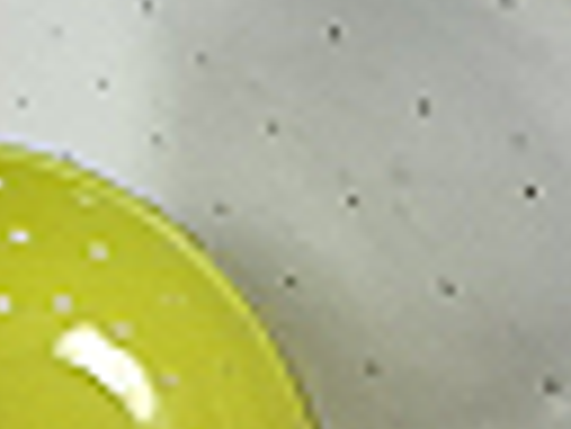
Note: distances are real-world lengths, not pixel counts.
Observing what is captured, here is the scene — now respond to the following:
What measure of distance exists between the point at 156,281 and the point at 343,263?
0.049m

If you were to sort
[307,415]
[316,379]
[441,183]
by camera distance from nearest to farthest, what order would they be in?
[307,415] → [441,183] → [316,379]

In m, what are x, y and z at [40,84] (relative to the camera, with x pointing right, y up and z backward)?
(-0.072, 0.038, -0.228)

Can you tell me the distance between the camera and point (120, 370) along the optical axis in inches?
6.87

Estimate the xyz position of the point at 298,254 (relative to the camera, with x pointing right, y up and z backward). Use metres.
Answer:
(0.003, -0.009, -0.184)

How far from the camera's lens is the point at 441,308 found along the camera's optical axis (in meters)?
0.167

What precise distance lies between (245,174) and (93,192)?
0.206ft

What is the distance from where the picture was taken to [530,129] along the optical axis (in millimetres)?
153

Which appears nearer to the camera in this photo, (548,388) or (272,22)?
(548,388)

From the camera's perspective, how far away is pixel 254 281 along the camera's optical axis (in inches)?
7.56

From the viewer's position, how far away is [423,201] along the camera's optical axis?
166 mm

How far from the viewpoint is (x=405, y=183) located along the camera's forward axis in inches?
6.61

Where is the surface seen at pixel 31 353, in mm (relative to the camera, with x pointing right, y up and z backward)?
(-56, -31, -176)

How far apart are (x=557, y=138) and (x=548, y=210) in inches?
0.52

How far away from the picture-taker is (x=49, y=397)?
0.178 meters

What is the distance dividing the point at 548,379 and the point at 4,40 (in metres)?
0.174

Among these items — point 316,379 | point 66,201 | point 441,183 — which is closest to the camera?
point 66,201

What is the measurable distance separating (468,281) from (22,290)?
9.1 cm

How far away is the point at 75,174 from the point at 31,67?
0.114 meters

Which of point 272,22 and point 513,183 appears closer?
point 513,183

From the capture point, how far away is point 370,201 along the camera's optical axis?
173mm

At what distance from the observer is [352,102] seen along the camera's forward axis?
0.565ft

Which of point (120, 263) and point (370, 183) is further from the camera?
point (370, 183)
